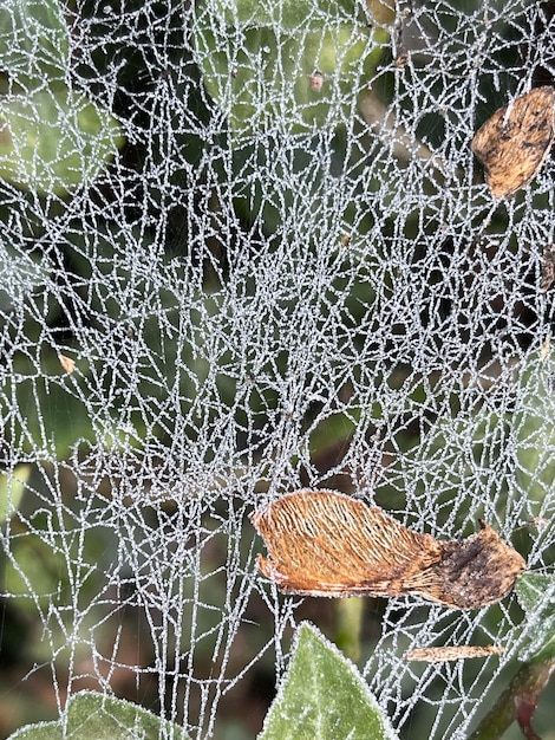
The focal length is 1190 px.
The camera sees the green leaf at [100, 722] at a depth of 16.1 centimeters.
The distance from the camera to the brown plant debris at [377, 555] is 16.2 centimeters.
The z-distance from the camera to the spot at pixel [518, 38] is 15.8 centimeters.
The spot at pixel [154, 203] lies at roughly 16.1 centimeters from the camera.
